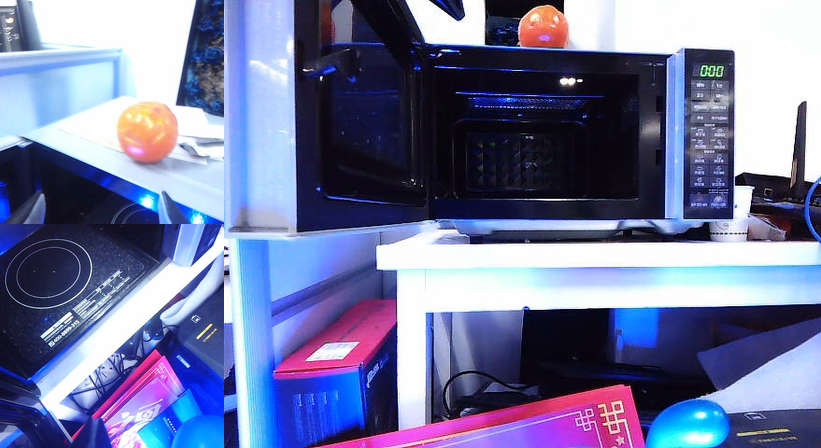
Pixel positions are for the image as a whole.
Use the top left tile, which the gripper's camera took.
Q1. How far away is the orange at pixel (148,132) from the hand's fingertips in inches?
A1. Roughly 6.2 inches.

